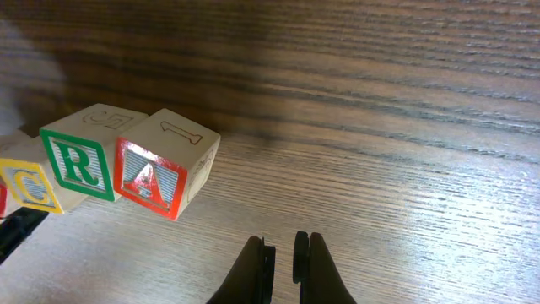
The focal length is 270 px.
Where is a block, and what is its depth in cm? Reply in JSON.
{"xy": [167, 147], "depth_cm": 10.3}
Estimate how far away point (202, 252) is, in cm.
16.9
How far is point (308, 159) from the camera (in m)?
0.119
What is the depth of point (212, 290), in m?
0.186
